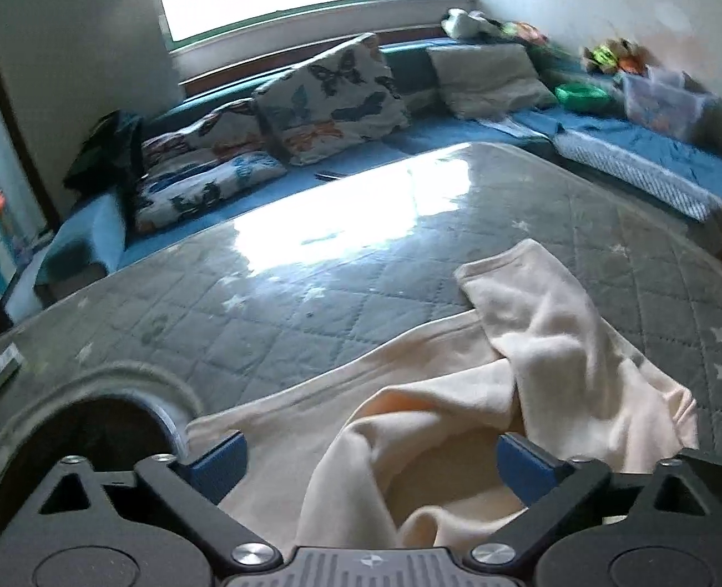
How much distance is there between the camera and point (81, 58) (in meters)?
1.234

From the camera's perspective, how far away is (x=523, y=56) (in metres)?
1.807

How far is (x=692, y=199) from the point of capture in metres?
0.985

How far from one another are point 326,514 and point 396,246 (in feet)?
0.876

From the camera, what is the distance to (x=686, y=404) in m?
0.167

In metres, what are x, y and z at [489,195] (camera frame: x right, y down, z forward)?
(0.142, -0.112, 0.438)

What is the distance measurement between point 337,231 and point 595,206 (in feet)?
0.930

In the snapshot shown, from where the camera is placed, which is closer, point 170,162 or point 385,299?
point 385,299

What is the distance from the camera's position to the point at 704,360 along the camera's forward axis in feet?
0.712

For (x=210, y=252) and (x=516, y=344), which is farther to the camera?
(x=210, y=252)

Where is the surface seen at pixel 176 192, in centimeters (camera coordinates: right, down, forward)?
(-67.0, -38.1, 137.4)

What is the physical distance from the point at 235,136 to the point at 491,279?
151.8 cm

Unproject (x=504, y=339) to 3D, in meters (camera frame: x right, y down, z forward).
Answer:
(0.093, 0.029, 0.257)

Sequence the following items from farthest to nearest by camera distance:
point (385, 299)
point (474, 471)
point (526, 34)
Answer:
point (526, 34) → point (385, 299) → point (474, 471)

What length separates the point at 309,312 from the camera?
329mm

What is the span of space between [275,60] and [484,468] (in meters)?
2.226

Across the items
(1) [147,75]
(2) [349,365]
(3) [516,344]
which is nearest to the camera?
(3) [516,344]

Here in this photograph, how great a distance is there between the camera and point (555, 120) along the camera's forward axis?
1525mm

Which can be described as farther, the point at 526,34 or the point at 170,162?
the point at 526,34

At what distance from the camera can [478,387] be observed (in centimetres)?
20.9

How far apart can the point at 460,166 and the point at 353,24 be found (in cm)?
225.4

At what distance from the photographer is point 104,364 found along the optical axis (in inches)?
13.07

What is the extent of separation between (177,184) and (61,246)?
530 mm
